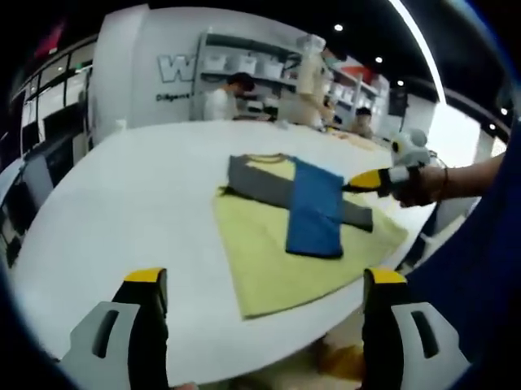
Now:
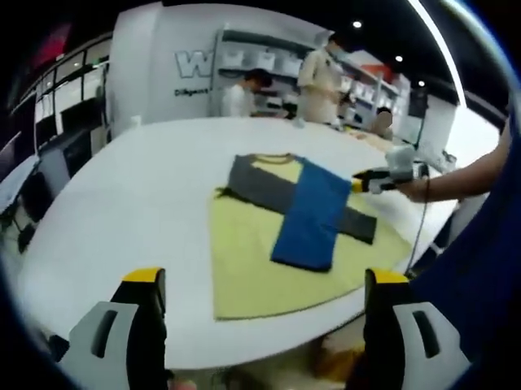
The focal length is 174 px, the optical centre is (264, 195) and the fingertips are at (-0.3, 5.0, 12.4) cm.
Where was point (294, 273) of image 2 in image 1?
[309, 262]
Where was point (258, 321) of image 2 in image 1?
[279, 314]
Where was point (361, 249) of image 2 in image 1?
[363, 237]
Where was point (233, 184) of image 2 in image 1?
[233, 183]
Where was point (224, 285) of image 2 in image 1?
[245, 280]
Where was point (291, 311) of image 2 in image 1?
[311, 300]
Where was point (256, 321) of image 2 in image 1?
[278, 314]
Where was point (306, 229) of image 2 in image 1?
[313, 222]
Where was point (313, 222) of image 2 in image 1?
[318, 215]
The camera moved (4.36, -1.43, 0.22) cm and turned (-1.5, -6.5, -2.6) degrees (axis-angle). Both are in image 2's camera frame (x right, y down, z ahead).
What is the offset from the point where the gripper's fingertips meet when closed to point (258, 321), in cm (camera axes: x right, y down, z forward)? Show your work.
Match in image 1: (279, 314)
Lens distortion: too large to triangulate
Depth ≈ 15.7 cm
Right of the camera ≈ -0.7 cm
Down from the camera ≈ 14.2 cm
From the fingertips = (right, down, depth) − fingertips = (-0.7, 14.2, 15.7) − (-0.3, 5.0, 12.4) = (-0.4, 9.2, 3.3) cm
Would closing now pinch that exact spot? no
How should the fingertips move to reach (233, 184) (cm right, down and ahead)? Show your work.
Match in image 1: (233, 183)
Lens distortion: small
With the camera's turn undone = (233, 183) rotated by (1.5, 6.5, 2.6) degrees = (254, 178)
Parallax in x = 254 − 233 = 21 px
Pixels from centre = 254 − 264 = -10 px
Depth = (focal length × move right − pixels from centre × move ahead) ÷ parallax = (174 × 4.36 − (-10) × 0.22) ÷ 21 = (758.64 − (-2.2)) ÷ 21 = 760.84 ÷ 21 = 36.2 cm
Right of the camera ≈ -6.7 cm
Down from the camera ≈ -2.3 cm
From the fingertips = (right, down, depth) − fingertips = (-6.7, -2.3, 36.2) − (-0.3, 5.0, 12.4) = (-6.4, -7.3, 23.8) cm
Would closing now pinch that exact spot? no
